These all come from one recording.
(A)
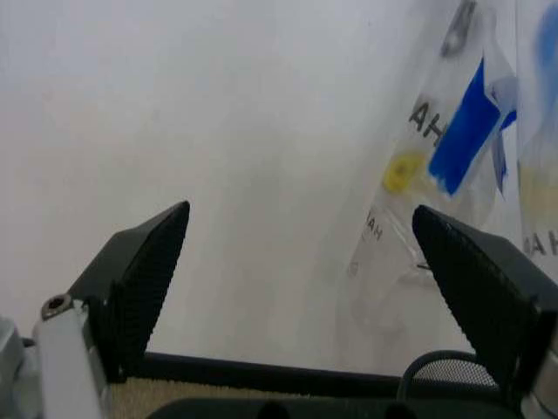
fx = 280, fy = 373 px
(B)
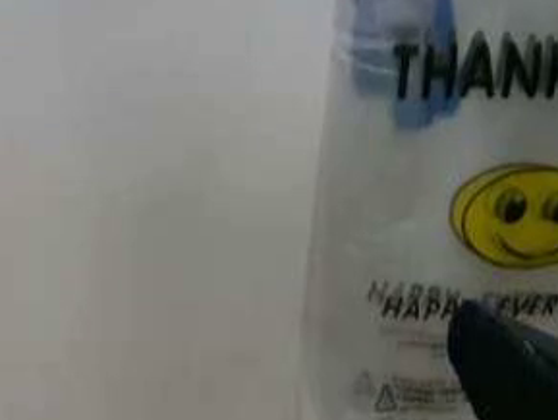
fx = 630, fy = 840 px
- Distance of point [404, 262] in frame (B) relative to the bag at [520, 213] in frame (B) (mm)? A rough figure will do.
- 87 millimetres
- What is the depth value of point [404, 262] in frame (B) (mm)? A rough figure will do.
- 520 millimetres
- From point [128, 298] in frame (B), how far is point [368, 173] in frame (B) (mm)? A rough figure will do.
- 199 millimetres
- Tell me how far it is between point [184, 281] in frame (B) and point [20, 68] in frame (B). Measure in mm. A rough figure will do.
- 175 millimetres
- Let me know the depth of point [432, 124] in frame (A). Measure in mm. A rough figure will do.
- 460 millimetres
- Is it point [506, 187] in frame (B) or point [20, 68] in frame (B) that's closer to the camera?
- point [20, 68] in frame (B)
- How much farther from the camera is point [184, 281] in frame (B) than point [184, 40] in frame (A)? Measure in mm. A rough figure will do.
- 70 millimetres
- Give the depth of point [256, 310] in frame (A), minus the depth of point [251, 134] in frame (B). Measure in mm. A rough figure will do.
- 73 millimetres
